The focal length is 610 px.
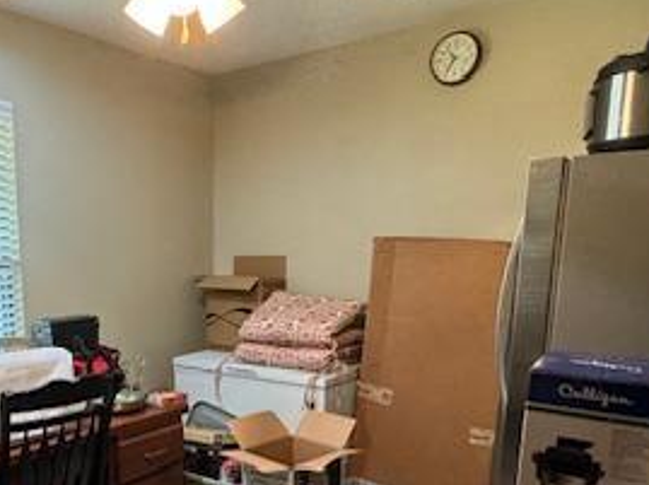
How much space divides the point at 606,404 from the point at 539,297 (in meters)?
0.81

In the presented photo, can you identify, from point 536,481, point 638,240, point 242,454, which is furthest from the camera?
point 242,454

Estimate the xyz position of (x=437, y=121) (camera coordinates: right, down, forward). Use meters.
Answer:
(0.48, -0.53, 3.32)

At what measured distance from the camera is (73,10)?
2.77m

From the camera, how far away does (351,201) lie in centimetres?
352

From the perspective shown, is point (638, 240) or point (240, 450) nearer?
point (638, 240)

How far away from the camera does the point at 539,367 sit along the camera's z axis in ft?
4.16

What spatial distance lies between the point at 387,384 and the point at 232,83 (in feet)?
6.64

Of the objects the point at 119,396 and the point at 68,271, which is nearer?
the point at 119,396

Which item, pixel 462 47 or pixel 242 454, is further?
pixel 462 47

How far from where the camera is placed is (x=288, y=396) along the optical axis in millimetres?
2950

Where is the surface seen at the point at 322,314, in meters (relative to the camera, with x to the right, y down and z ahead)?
(-0.04, 0.39, 3.21)

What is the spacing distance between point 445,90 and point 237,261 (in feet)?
4.66

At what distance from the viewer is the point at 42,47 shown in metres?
2.84

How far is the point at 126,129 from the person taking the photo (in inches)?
130

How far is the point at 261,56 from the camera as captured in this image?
364 cm

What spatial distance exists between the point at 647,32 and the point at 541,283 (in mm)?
1417

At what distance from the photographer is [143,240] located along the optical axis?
11.0 feet

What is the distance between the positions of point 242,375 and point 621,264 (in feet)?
5.89

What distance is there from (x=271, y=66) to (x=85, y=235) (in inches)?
58.3

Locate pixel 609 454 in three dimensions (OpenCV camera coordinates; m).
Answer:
(0.49, 0.39, 1.17)

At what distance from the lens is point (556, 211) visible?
6.56ft

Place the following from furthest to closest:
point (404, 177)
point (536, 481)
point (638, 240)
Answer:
point (404, 177), point (638, 240), point (536, 481)
